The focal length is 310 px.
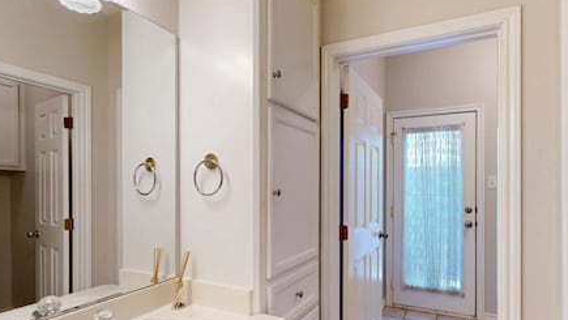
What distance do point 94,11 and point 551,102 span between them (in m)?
1.78

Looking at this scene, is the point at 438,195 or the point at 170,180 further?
the point at 438,195

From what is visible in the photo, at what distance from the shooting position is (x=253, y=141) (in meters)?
1.24

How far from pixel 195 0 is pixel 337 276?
1516mm

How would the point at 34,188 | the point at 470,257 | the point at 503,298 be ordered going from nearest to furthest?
the point at 34,188 → the point at 503,298 → the point at 470,257

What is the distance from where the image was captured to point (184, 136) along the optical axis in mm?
1409

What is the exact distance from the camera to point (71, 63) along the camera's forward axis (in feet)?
3.83

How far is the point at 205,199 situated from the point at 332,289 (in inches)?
34.3

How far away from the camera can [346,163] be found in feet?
5.93

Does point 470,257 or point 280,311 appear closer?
point 280,311

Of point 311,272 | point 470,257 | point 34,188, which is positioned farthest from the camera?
point 470,257

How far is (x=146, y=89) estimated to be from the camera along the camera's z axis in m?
1.37

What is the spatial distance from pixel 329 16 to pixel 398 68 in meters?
1.72

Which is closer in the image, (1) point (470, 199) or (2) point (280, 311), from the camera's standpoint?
(2) point (280, 311)

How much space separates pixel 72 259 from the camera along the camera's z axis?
1106 mm

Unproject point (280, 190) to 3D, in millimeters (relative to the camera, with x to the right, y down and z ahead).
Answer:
(-8, 132, 1337)

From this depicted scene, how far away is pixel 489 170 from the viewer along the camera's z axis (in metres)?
2.77

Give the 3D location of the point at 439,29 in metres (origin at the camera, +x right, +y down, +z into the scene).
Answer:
(0.75, -0.62, 1.49)

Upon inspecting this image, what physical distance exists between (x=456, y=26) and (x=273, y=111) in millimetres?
958

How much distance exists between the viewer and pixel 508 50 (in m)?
1.32

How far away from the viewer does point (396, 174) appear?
3.18m

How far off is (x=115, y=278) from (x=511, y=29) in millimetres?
1903

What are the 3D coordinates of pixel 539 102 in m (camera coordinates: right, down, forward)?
(1.10, -0.25, 1.26)
